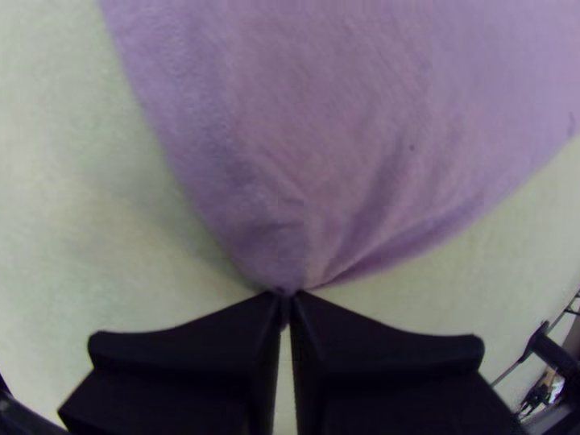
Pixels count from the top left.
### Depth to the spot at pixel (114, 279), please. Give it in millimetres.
98 millimetres.

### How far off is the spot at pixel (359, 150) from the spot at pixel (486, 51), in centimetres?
10.7 centimetres.

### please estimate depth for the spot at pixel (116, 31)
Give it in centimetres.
7.2 centimetres.

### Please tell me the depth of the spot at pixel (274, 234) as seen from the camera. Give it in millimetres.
108 millimetres.

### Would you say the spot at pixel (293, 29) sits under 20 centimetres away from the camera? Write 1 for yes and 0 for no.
1

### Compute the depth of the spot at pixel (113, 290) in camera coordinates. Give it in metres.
0.099 metres.

